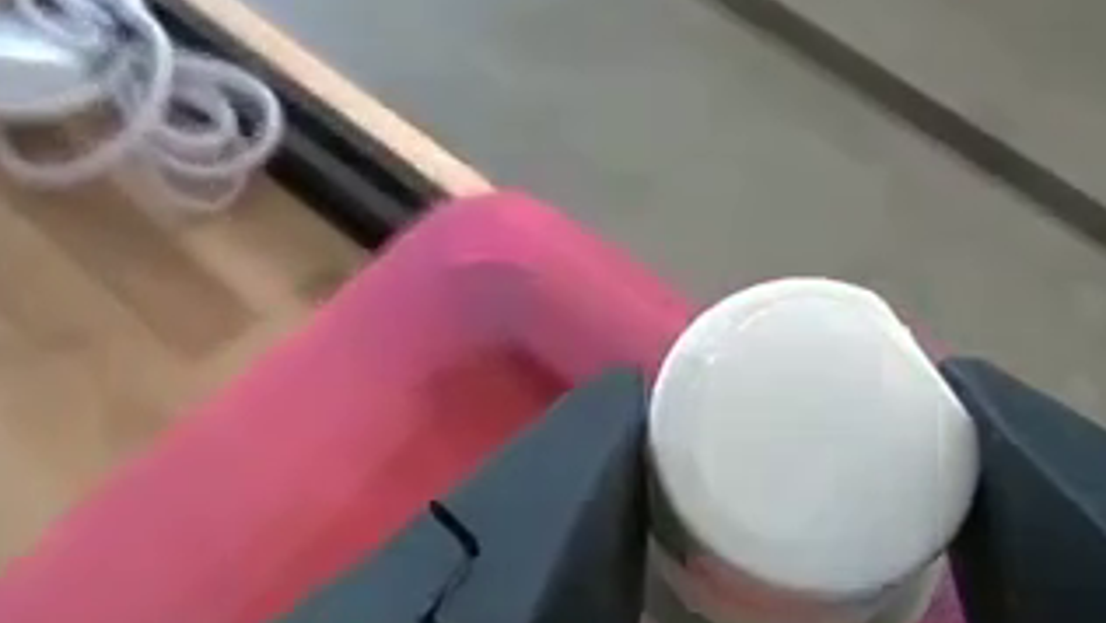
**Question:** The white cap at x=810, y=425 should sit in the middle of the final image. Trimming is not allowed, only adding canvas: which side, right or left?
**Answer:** right

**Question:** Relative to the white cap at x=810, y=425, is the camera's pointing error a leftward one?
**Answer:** yes

